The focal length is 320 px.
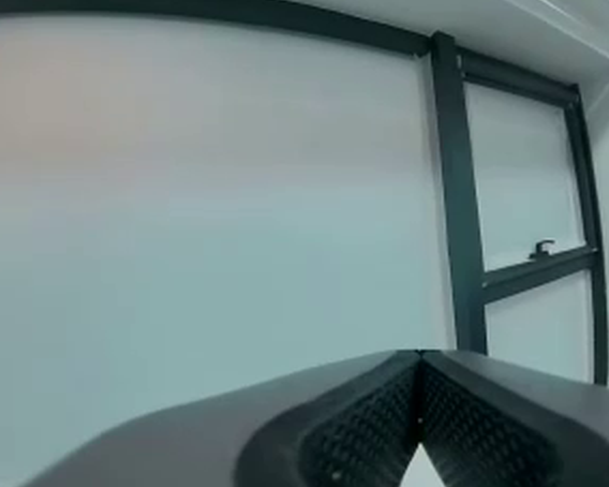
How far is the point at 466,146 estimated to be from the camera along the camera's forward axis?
0.965 metres

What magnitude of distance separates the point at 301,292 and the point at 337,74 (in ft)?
2.200

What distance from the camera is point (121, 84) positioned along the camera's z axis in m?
0.805

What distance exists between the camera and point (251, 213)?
2.918 ft

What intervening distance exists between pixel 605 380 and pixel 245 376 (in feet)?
5.975

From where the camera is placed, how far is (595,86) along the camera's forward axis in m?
1.053

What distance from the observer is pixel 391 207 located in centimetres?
97.6

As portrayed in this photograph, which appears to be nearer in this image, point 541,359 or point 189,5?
point 189,5

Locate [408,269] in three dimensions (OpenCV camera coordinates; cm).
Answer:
(32.1, 8.8, 98.9)

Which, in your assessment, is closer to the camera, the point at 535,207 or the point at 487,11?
the point at 487,11

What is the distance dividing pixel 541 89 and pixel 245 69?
1.260 m

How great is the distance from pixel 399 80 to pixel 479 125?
0.377 m

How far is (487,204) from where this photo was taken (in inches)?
42.14

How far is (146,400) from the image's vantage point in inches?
32.91

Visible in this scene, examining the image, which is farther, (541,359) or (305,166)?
(541,359)

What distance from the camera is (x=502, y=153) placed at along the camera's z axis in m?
1.089

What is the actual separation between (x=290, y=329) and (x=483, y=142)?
0.957 metres

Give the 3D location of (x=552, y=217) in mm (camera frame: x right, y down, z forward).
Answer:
(1104, -86, 1171)

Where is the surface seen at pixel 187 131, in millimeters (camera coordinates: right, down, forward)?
(-319, -282, 849)

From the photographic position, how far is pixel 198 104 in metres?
0.852

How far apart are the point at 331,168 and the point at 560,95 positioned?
1239mm
